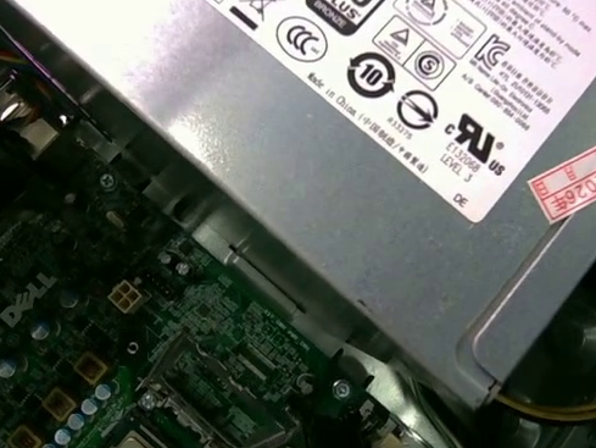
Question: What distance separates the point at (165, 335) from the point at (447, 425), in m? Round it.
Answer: 0.12 m.

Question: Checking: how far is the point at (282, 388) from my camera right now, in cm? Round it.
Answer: 20 cm.

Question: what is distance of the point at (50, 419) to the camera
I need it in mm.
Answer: 190 mm.

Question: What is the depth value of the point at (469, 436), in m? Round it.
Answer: 0.20 m.

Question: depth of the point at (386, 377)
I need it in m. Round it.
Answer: 0.21 m.

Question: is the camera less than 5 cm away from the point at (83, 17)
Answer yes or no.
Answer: No.

